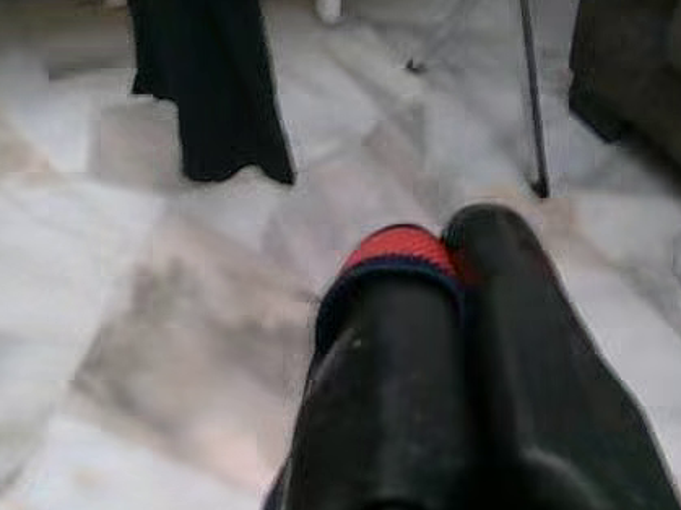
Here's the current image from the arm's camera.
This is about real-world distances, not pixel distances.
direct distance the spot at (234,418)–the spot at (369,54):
31 in.
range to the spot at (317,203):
41 in.
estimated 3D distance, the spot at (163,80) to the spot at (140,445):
17 in.
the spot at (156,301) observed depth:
36 in.
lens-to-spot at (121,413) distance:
32 in.
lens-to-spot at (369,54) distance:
51 in.
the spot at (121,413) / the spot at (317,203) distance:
17 in.
